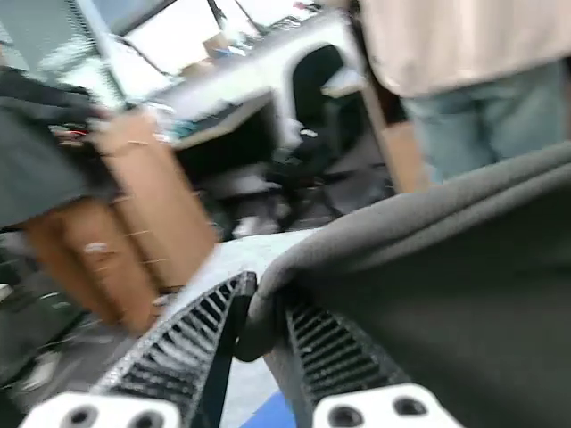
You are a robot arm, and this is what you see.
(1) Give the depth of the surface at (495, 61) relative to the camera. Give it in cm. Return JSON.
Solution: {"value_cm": 78.9}
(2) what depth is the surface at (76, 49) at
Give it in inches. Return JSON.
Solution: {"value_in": 114.8}
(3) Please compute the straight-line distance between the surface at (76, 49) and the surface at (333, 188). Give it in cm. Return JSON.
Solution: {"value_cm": 212.5}
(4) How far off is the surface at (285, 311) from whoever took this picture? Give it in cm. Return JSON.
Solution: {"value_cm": 11.3}
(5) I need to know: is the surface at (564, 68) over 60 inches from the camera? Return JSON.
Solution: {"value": false}
